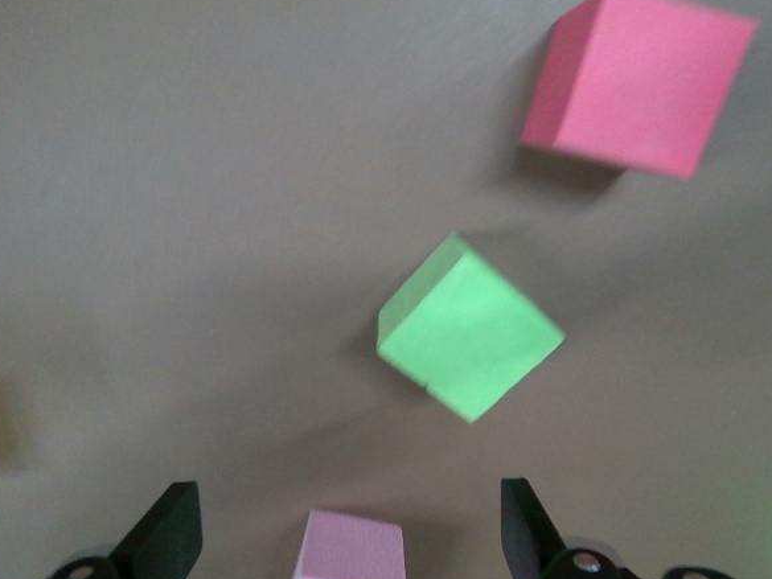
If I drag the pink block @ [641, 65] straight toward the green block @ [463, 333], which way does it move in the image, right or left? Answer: left
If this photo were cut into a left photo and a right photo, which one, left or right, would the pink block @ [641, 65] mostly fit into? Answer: right
